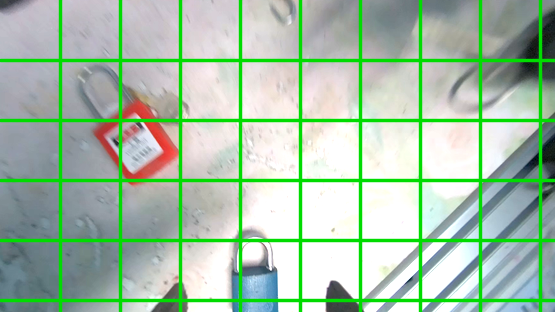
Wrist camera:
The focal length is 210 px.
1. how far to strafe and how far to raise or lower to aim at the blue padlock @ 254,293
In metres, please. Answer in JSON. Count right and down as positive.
{"right_m": 0.002, "down_m": 0.070}
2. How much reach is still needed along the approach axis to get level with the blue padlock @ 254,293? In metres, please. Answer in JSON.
{"answer_m": 0.048}
